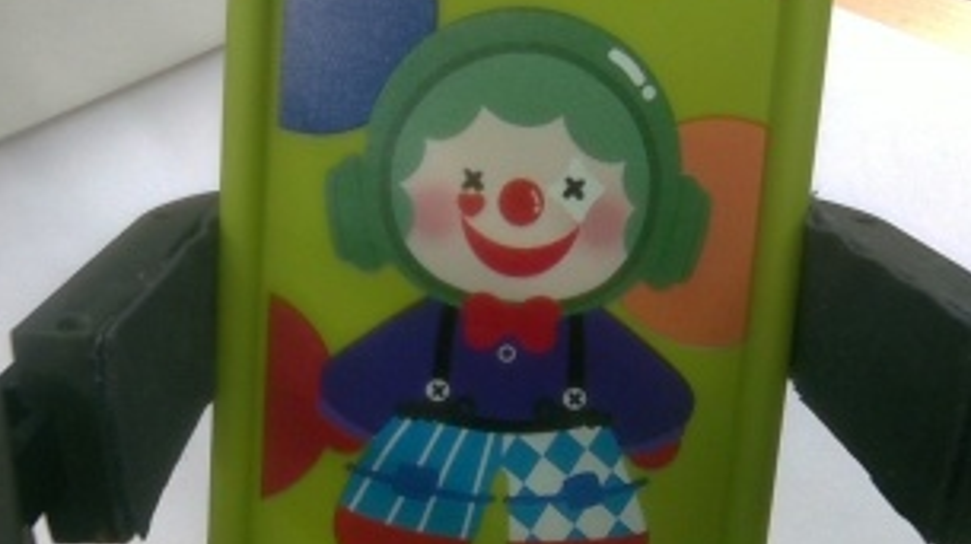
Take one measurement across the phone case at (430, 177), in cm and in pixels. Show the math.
Actual size ≈ 6.6 cm
Opposite edges: (223, 170), (805, 191)
Size in pixels = √((805 - 223)² + (191 - 170)²) = 582 px
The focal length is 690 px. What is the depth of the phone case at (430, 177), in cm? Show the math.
Depth = focal length · actual size / size in pixels = 690 · 6.6 / 582 = 7.8 cm
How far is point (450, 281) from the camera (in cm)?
8.0
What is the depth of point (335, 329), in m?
0.081
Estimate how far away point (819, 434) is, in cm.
19.5
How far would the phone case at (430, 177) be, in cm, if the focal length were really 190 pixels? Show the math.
Depth = focal length · actual size / size in pixels = 190 · 6.6 / 582 = 2.2 cm
